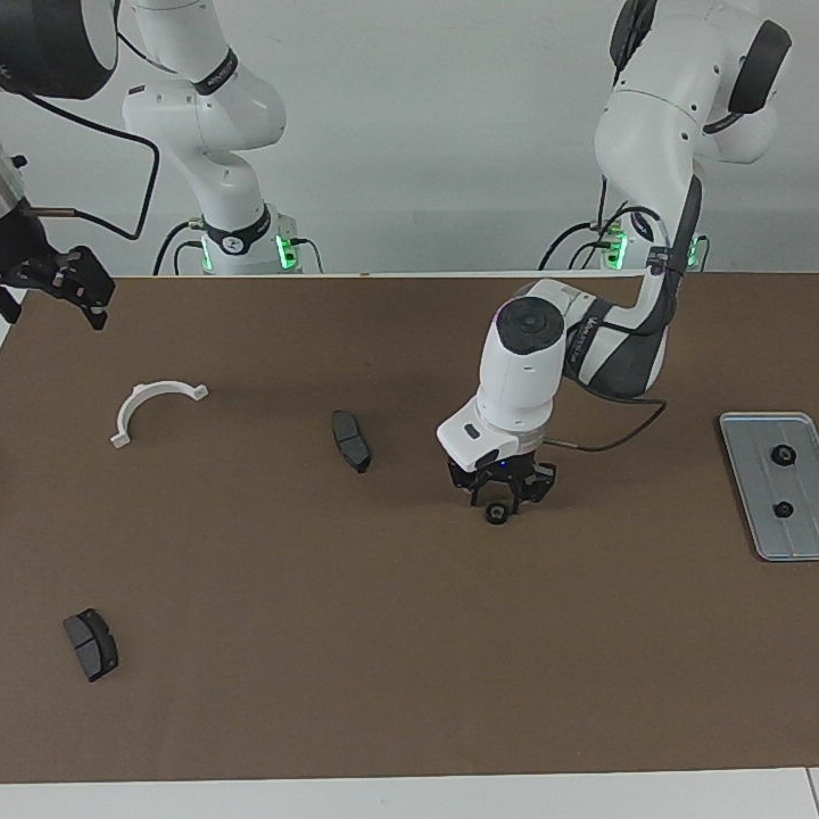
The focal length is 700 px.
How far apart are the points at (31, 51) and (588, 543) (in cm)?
79.2
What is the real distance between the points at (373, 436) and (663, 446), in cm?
43.4
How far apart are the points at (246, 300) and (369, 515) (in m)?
0.477
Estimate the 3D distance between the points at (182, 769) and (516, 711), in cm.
38.1
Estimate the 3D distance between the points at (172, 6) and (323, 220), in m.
0.971
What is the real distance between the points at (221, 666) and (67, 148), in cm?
143.9
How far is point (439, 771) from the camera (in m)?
0.782
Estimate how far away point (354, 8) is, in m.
1.471
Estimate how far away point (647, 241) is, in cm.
131.9
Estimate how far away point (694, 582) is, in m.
0.918
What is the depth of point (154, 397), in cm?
107.3
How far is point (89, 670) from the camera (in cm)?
83.5
